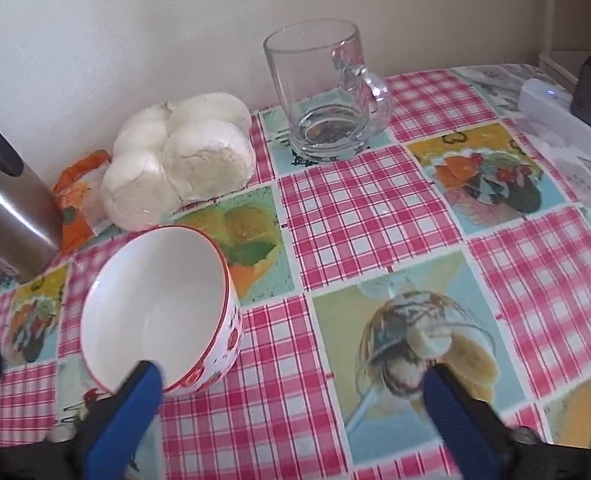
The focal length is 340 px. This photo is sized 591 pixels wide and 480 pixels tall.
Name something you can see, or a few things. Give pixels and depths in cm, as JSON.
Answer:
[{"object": "bench", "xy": [366, 205], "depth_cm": 26.5}, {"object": "red-rimmed bowl", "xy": [161, 306], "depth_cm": 24.3}]

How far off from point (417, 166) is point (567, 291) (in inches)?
6.55

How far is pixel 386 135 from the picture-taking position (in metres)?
0.32

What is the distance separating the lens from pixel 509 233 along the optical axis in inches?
8.74

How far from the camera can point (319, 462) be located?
166 mm

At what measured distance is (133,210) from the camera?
28.5 centimetres

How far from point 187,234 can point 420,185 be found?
0.620 feet

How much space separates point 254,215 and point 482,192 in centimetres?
19.5

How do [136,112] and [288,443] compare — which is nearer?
[288,443]

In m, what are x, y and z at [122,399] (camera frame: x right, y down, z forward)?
(-0.049, 0.044, 0.078)

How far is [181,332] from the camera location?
0.23 m

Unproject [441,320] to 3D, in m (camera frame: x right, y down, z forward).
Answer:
(0.095, 0.051, 0.199)

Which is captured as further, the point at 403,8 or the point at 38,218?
the point at 403,8

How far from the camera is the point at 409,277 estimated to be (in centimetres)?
22.2

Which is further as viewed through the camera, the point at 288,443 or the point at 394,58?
the point at 394,58

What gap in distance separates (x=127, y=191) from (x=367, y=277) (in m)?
0.21

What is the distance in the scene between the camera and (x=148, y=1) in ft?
0.94

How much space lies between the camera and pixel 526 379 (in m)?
0.16
